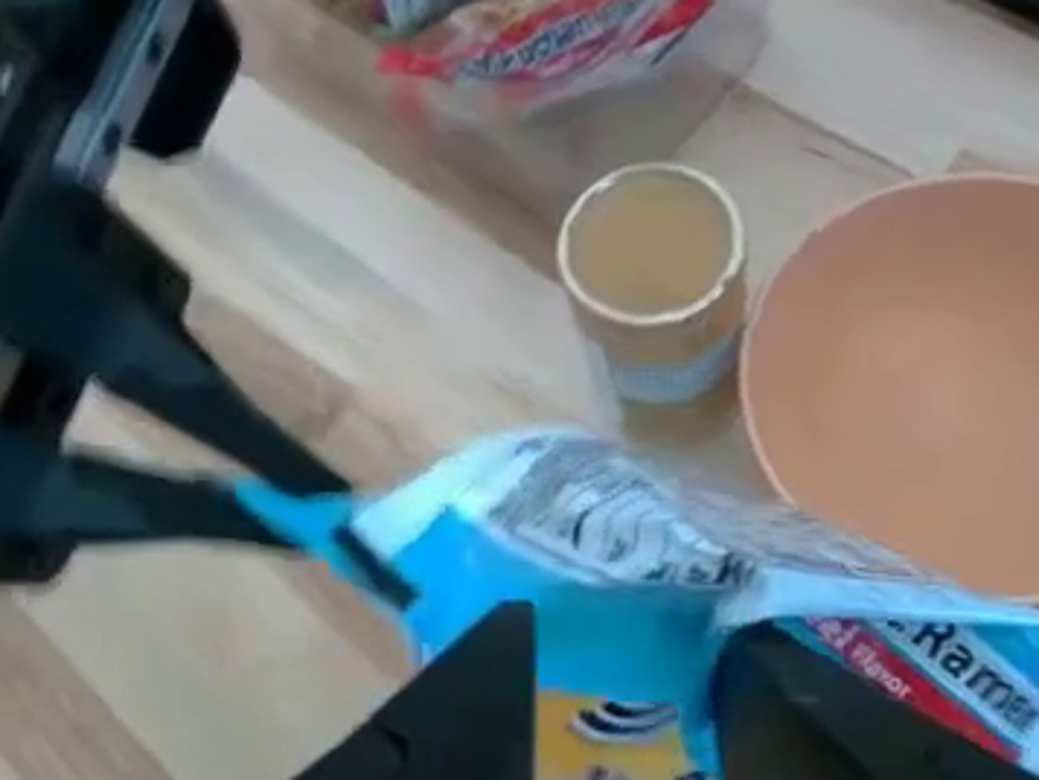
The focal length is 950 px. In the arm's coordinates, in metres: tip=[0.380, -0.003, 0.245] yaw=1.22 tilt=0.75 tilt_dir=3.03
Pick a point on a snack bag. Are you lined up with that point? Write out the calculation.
Snack bag: pixel (650, 563)
Where the gripper would land if it went straight down: (631, 647)
Offset right in the image ≈ 0.003 m
Offset up in the image ≈ 0.009 m
Image right, in the arm's axes = (cos(yaw), sin(yaw)) = (cos(1.22), sin(1.22)) = (0.344, 0.939)
Image up, in the arm's axes = (-sin(yaw), cos(yaw)) = (-0.939, 0.344)
Move = offset right * image right + offset up * image up = 0.003 * (0.344, 0.939) + 0.009 * (-0.939, 0.344) = (-0.007, 0.006) m
Goal = tip + move = (0.380, -0.003) + (-0.007, 0.006) = (0.373, 0.003) m
Distance to move = sqrt((-0.007)^2 + 0.006^2) = 0.009 m
Lined up (within 0.02 m)? 0.009 < 0.02, so yes
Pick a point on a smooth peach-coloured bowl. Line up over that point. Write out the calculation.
Smooth peach-coloured bowl: pixel (993, 388)
Where the gripper would land if it went straight down: (631, 647)
Offset right in the image ≈ 0.111 m
Offset up in the image ≈ 0.142 m
Image right, in the arm's axes = (cos(yaw), sin(yaw)) = (cos(1.22), sin(1.22)) = (0.344, 0.939)
Image up, in the arm's axes = (-sin(yaw), cos(yaw)) = (-0.939, 0.344)
Move = offset right * image right + offset up * image up = 0.111 * (0.344, 0.939) + 0.142 * (-0.939, 0.344) = (-0.095, 0.153) m
Goal = tip + move = (0.380, -0.003) + (-0.095, 0.153) = (0.285, 0.150) m
Distance to move = sqrt((-0.095)^2 + 0.153^2) = 0.180 m
Lined up to begin with (within 0.02 m)? 0.180 >= 0.02, so no
